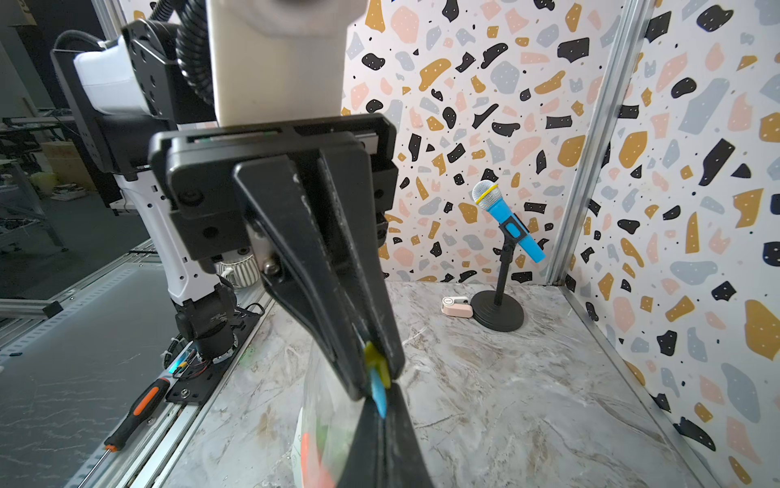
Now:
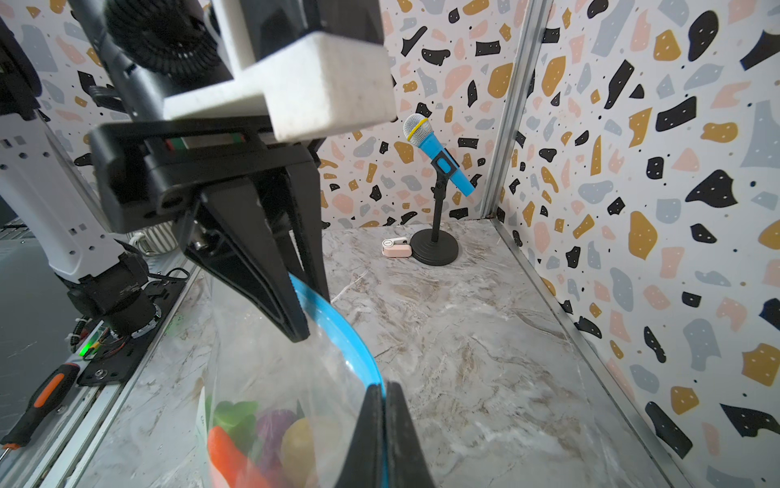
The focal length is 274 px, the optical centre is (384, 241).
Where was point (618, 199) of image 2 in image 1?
[726, 283]
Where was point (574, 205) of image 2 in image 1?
[666, 283]
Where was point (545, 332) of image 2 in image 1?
[636, 430]
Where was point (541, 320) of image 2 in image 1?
[629, 413]
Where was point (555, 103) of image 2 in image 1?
[635, 175]
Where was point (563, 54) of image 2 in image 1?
[644, 129]
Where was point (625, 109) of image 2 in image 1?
[726, 187]
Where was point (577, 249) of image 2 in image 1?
[672, 334]
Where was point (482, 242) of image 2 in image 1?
[551, 312]
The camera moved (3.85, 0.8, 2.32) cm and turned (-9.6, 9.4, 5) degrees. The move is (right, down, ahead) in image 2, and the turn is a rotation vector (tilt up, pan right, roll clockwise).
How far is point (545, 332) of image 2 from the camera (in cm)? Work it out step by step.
Match in image 1: (636, 430)
Lens distortion: small, but non-square pixels can throw off triangulation
Depth by eye ≈ 47.9 cm
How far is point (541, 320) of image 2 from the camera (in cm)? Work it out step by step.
Match in image 1: (629, 413)
Lens distortion: small, but non-square pixels can throw off triangulation
Depth by eye ≈ 49.8 cm
